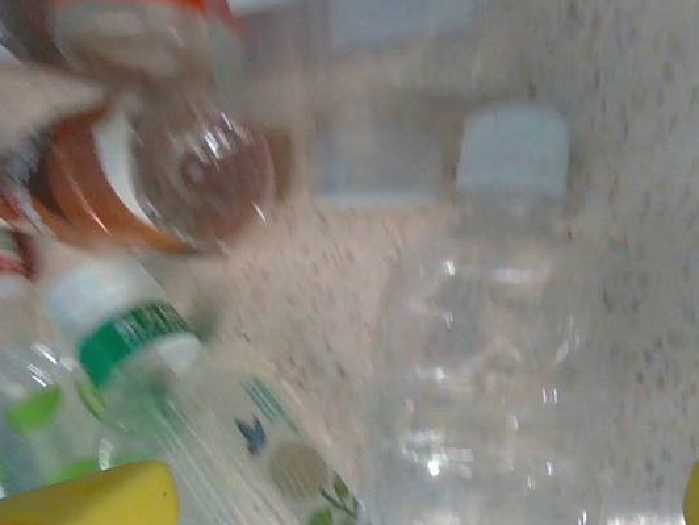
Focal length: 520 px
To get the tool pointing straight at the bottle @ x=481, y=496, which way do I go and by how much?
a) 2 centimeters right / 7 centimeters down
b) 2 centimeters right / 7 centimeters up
a)
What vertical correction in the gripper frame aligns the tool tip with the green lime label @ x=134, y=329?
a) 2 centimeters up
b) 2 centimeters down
b)
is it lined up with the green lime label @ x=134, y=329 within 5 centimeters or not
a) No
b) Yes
a)
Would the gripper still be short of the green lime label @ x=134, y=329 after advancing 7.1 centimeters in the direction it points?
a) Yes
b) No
a)
